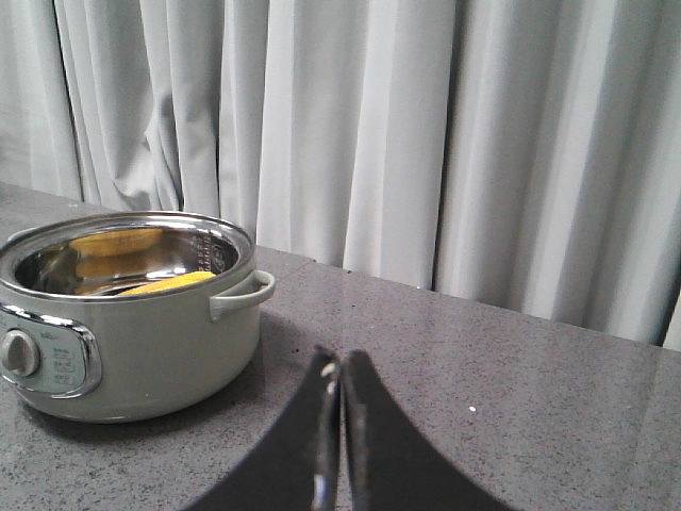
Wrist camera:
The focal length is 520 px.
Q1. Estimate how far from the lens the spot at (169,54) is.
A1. 88.9 cm

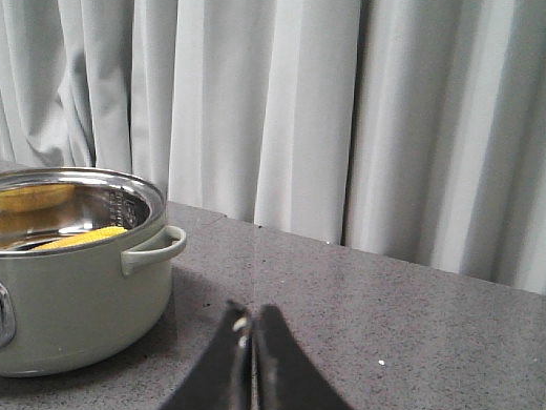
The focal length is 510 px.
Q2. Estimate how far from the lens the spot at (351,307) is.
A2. 62.5 cm

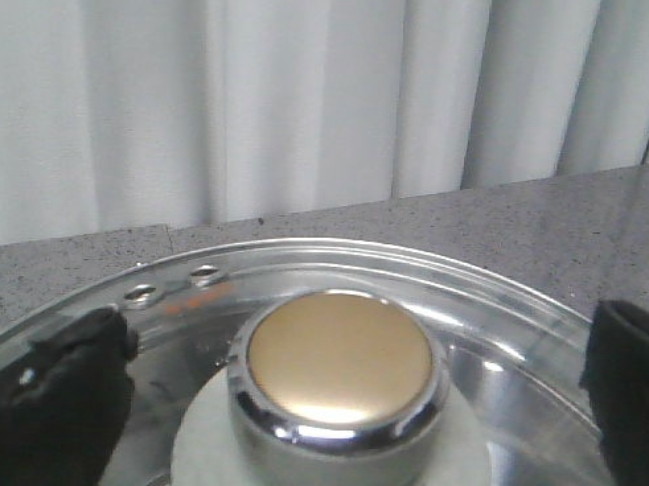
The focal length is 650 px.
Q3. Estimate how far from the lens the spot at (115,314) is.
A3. 9.7 cm

